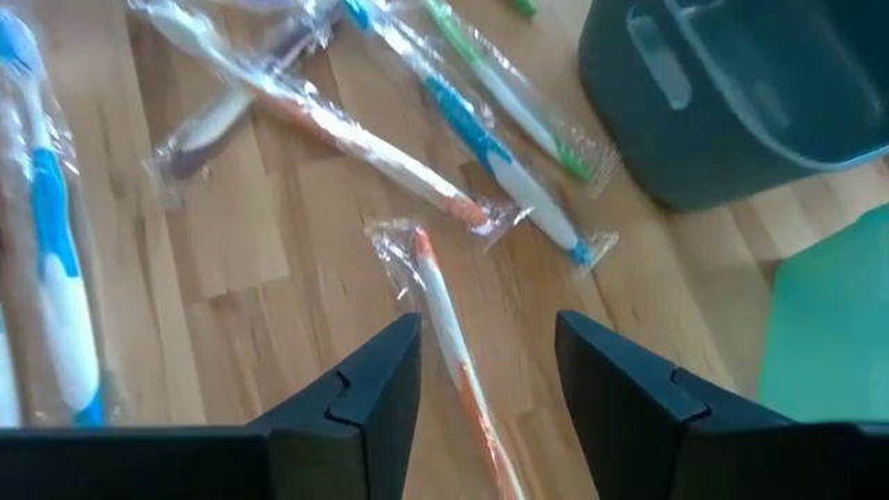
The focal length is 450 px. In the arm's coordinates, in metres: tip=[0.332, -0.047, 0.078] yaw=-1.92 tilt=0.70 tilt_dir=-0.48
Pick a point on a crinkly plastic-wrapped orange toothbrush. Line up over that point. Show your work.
Crinkly plastic-wrapped orange toothbrush: pixel (452, 342)
Going straight down, the gripper lands at: (457, 362)
Error right in the picture ≈ -0.003 m
Error up in the picture ≈ 0.008 m
Picture right, in the arm's axes = (cos(yaw), sin(yaw)) = (cos(-1.92), sin(-1.92)) = (-0.342, -0.940)
Picture up, in the arm's axes = (-sin(yaw), cos(yaw)) = (0.940, -0.342)
Move = error right · picture right + error up · picture up = -0.003 · (-0.342, -0.940) + 0.008 · (0.940, -0.342) = (0.009, 0.000) m
New position = tip + move = (0.332, -0.047) + (0.009, 0.000) = (0.341, -0.047) m
Length of the move = √(0.009² + 0.000²) = 0.009 m
Lined up to begin with (within 0.02 m)? 0.009 < 0.02, so yes
